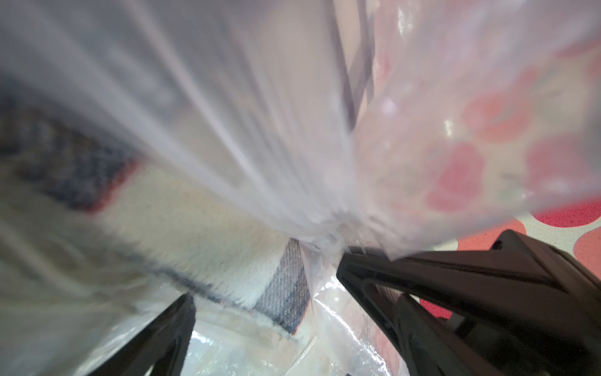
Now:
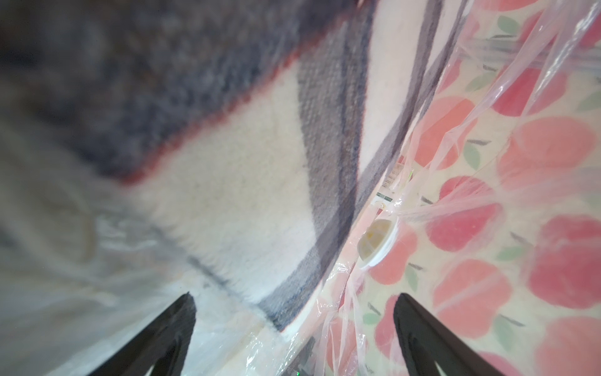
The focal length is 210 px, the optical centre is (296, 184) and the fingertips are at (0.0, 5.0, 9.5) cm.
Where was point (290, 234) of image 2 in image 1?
[254, 232]
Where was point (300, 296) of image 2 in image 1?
[298, 293]
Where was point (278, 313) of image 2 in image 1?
[282, 315]
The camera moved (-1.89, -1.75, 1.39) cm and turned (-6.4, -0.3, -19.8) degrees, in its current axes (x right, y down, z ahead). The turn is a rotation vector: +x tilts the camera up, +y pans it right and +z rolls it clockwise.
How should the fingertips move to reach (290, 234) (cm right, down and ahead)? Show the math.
In image 1: (254, 232)
Lens distortion: small
With the camera's turn undone = (254, 232) rotated by (6.4, 0.3, 19.8) degrees = (246, 192)
Parallax in x = 246 - 290 = -44 px
Pixels from centre = 246 - 296 = -50 px
Depth = (focal length · move right - pixels from centre · move ahead) / parallax = (210 · (-1.89) - (-50) · 1.39) / (-44) = (-396.9 - (-69.5)) / (-44) = -327.4 / (-44) = 7.4 cm
Right of the camera ≈ -0.2 cm
Down from the camera ≈ 1.6 cm
Offset = (right, down, depth) - fingertips = (-0.2, 1.6, 7.4) - (0.0, 5.0, 9.5) = (-0.2, -3.4, -2.1) cm
If I closed now, would that point be between the fingertips? no
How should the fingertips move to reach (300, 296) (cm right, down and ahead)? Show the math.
In image 1: (298, 293)
Lens distortion: small
With the camera's turn undone = (298, 293) rotated by (6.4, 0.3, 19.8) degrees = (268, 260)
Parallax in y = 260 - 296 = -36 px
Pixels from centre = 260 - 184 = 76 px
Depth = (focal length · move down - pixels from centre · move ahead) / parallax = (210 · (-1.75) - 76 · 1.39) / (-36) = (-367.5 - 105.64) / (-36) = -473.14 / (-36) = 13.1 cm
Right of the camera ≈ 0.2 cm
Down from the camera ≈ 6.5 cm
Offset = (right, down, depth) - fingertips = (0.2, 6.5, 13.1) - (0.0, 5.0, 9.5) = (0.2, 1.5, 3.6) cm
If I closed now, would that point be between the fingertips? no
